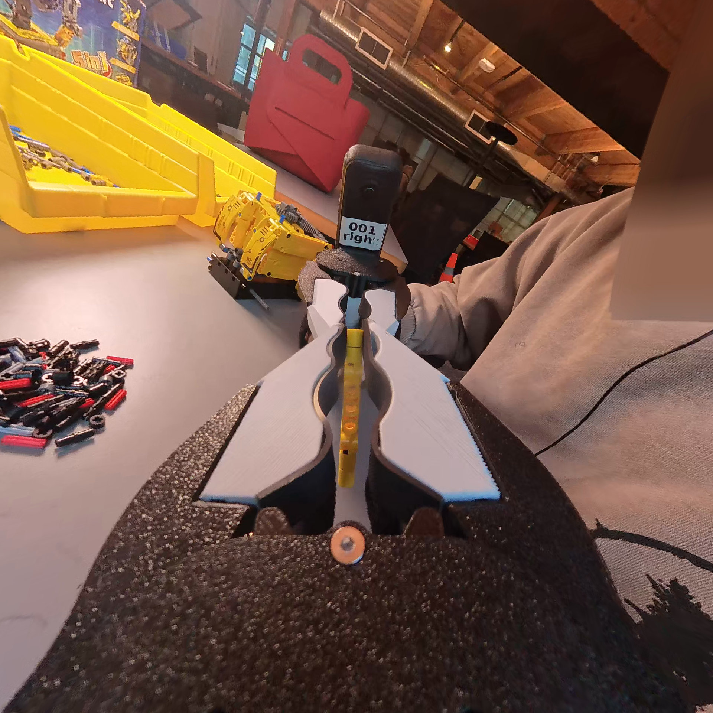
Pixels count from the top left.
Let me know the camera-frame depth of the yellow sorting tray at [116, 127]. 15.7 in
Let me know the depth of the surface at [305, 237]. 13.5 in
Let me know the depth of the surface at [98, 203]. 11.7 in
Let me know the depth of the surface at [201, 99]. 36.0 in
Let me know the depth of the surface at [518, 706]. 1.5 in
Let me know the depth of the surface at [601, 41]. 114.0 in
